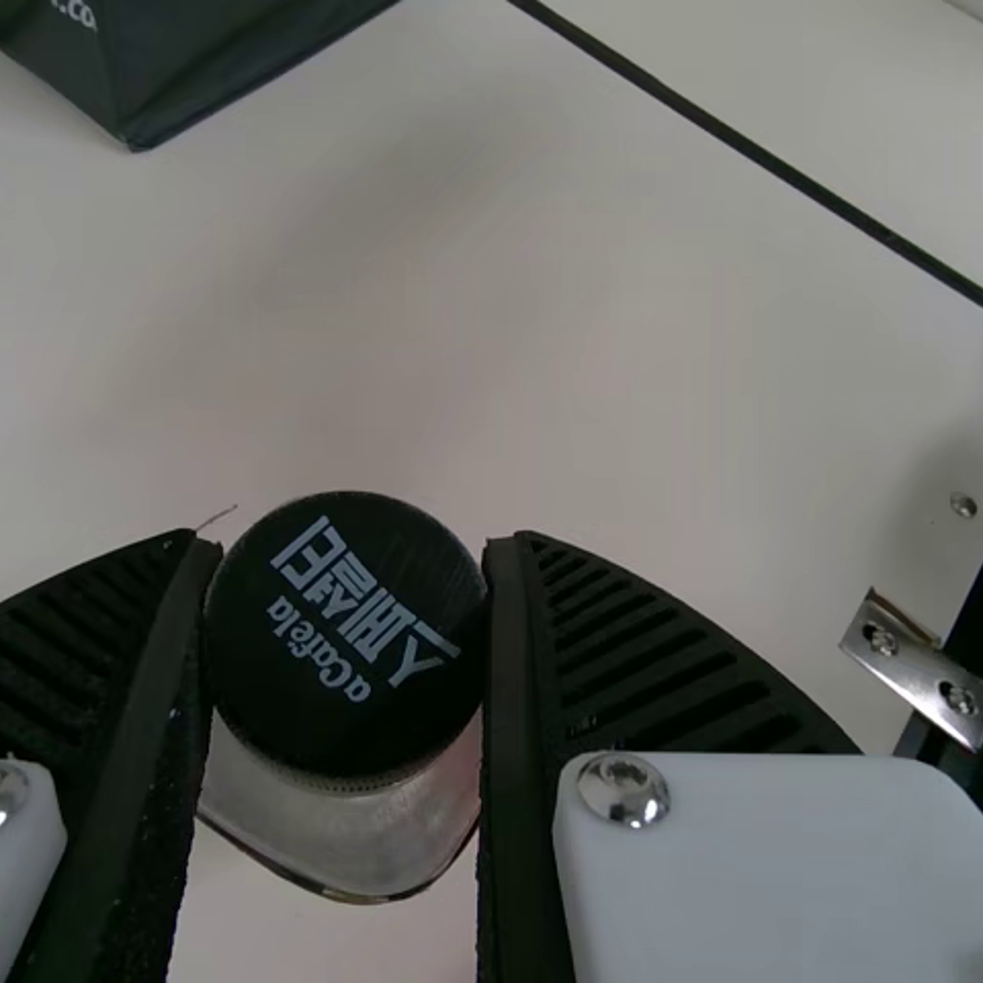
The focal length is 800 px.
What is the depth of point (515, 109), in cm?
47.9
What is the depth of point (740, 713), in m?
0.084
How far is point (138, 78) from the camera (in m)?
0.398
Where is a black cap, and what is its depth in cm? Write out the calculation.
Pixel: (343, 609)
Opposite edges: (345, 492), (345, 779)
Size in pixels = 779 - 492 = 287 px
Real size ≈ 3.9 cm
Distance from the camera = focal length × real size / size in pixels = 800 × 3.9 / 287 = 10.9 cm
